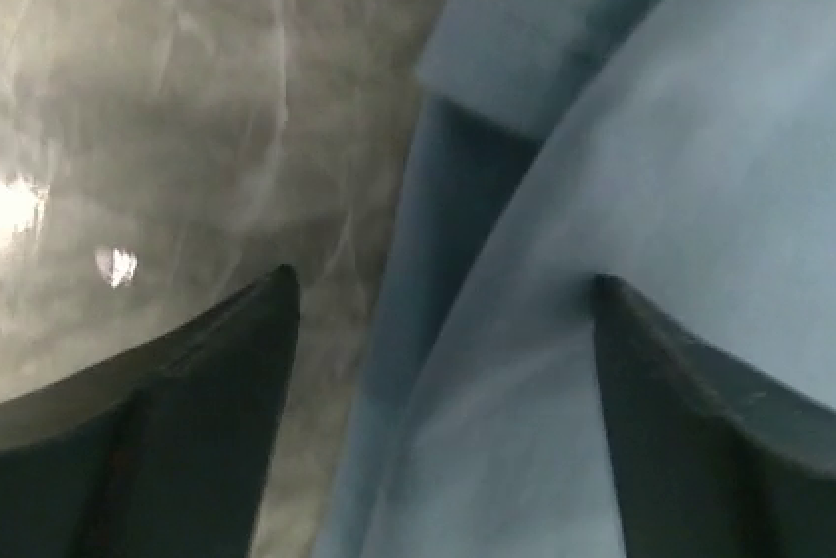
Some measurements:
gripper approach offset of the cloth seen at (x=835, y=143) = 2.8 centimetres.
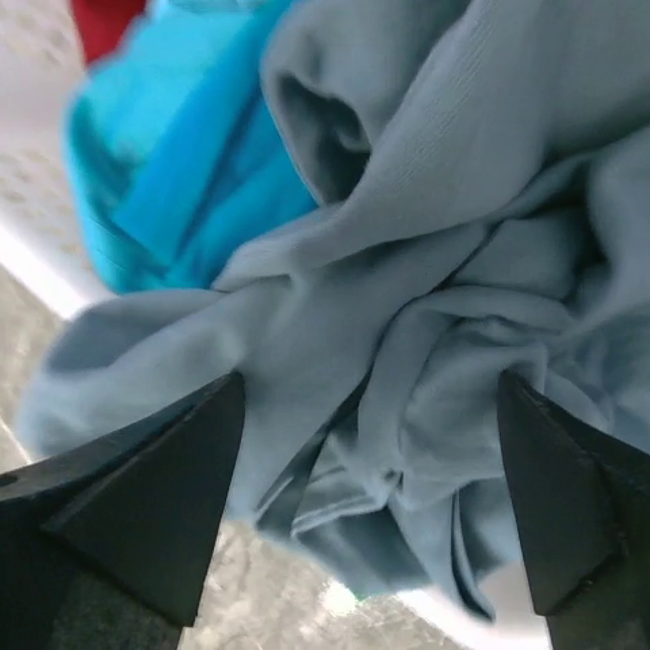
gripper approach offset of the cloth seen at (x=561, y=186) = 3.1 centimetres.
